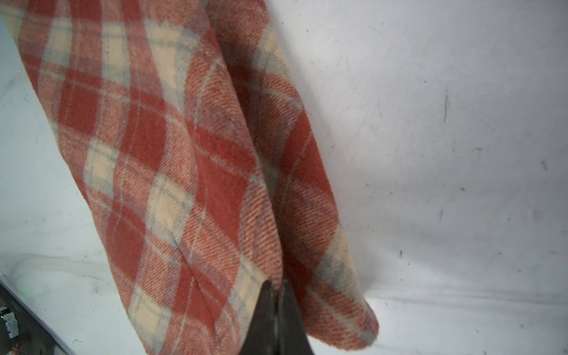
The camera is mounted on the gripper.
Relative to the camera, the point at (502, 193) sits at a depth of 4 inches.
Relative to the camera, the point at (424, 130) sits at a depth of 5 inches.
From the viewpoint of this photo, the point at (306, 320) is 4 inches away.
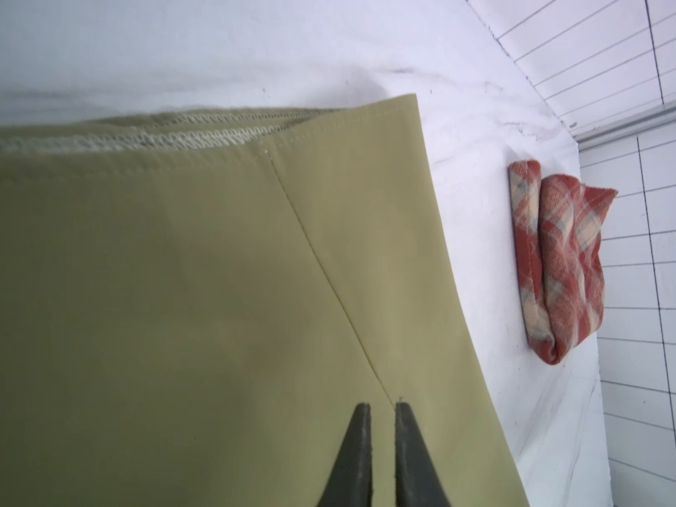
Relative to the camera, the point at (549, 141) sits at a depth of 17 inches.
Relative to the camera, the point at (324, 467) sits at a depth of 5 inches.
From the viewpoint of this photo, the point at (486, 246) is 10 inches away.
